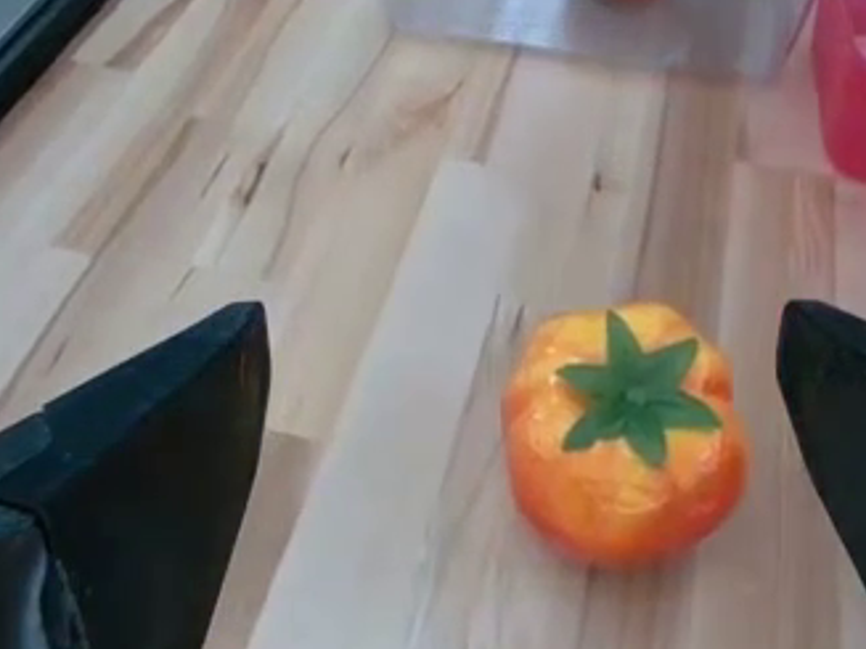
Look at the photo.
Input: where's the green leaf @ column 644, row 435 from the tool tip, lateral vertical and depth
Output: Right: 4.5 centimeters, then down: 8.9 centimeters, then forward: 10.6 centimeters
